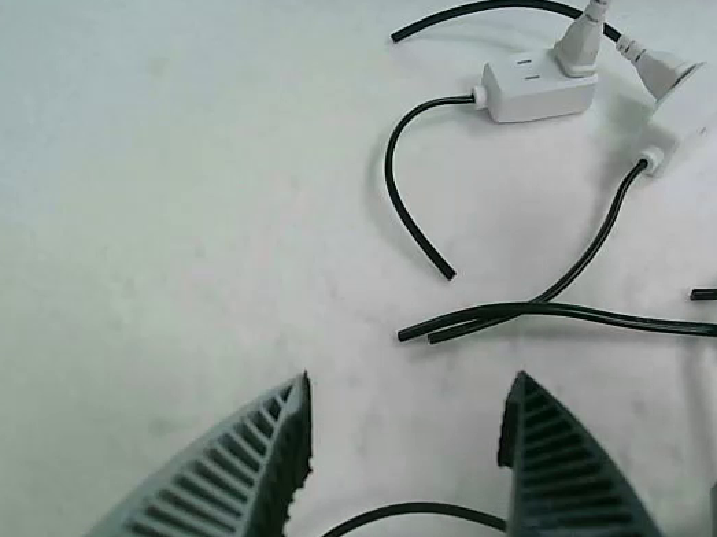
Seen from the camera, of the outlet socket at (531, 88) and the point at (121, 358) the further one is the outlet socket at (531, 88).
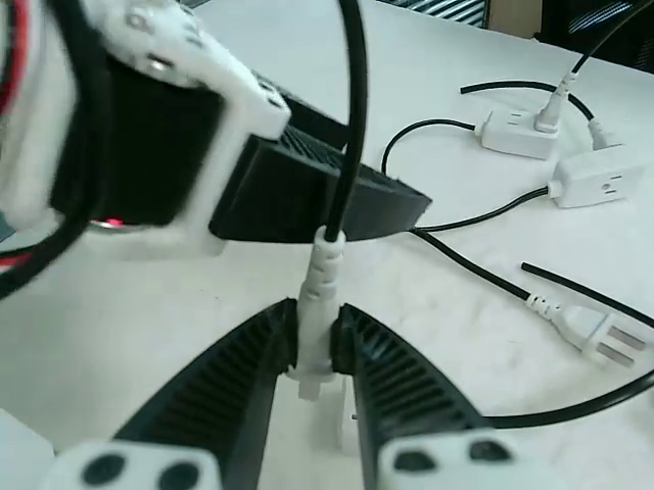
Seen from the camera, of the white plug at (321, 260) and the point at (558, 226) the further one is the point at (558, 226).
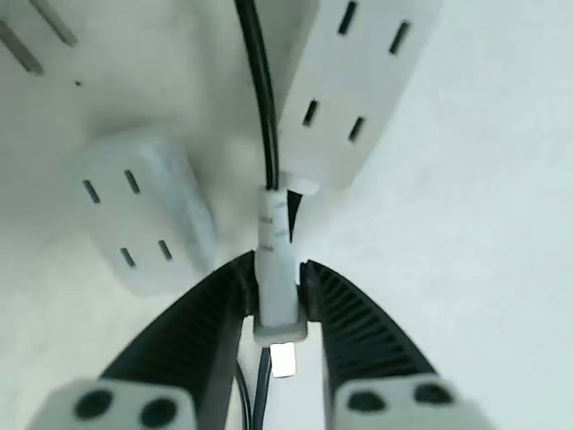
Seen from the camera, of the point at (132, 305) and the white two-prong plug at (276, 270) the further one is the point at (132, 305).
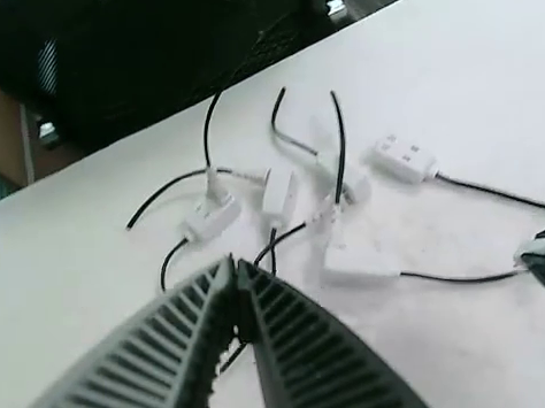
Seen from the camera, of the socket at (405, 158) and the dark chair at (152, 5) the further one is the dark chair.
